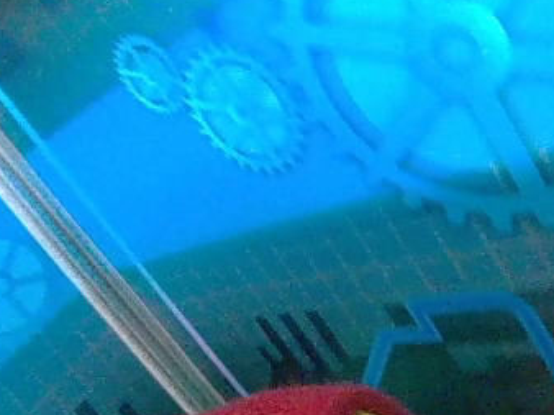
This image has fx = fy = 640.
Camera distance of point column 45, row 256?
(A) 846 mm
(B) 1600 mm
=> A
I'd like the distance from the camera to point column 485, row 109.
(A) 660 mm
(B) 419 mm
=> B
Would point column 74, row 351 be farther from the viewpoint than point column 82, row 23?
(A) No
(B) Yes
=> B
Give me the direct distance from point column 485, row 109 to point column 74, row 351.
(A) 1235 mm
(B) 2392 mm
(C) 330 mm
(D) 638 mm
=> D
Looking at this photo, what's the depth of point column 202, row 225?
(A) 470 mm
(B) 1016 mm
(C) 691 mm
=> C
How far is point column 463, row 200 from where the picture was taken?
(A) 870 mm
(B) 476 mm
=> B
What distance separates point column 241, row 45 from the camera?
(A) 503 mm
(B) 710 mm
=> A
